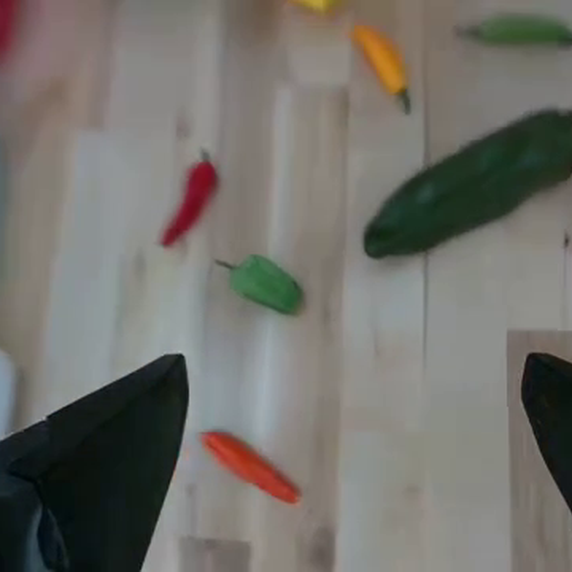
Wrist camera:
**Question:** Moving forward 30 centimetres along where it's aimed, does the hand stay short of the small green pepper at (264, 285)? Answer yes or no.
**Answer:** No.

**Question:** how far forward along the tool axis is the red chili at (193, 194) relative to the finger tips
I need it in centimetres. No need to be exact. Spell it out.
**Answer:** Twenty centimetres.

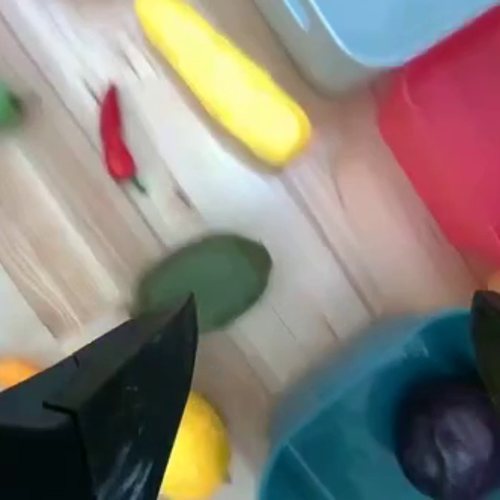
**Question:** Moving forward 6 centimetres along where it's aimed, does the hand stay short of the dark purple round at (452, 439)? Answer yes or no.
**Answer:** Yes.

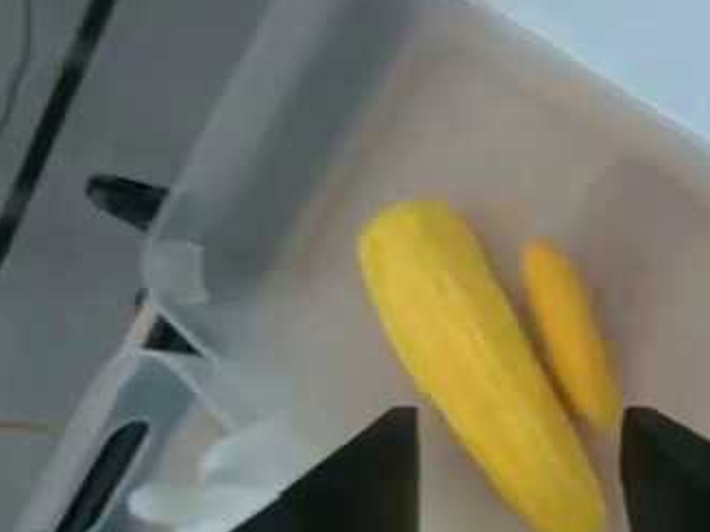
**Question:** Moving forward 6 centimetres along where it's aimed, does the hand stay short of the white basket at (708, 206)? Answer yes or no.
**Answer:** Yes.

